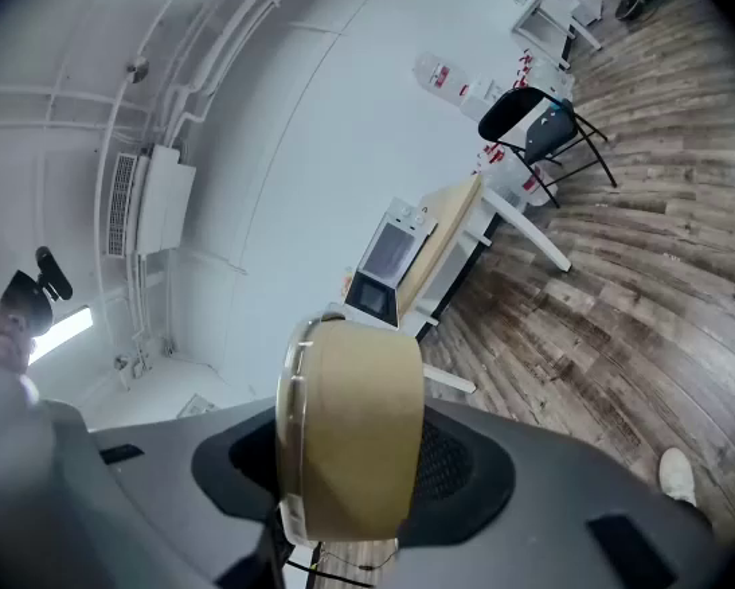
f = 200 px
Can the camera see the container right now?
Yes.
Let me know the depth of the surface at (379, 245).
I'd say 1.01 meters.
Please tell me the depth of the surface at (386, 245) as seen from the camera.
1.02 meters or so.
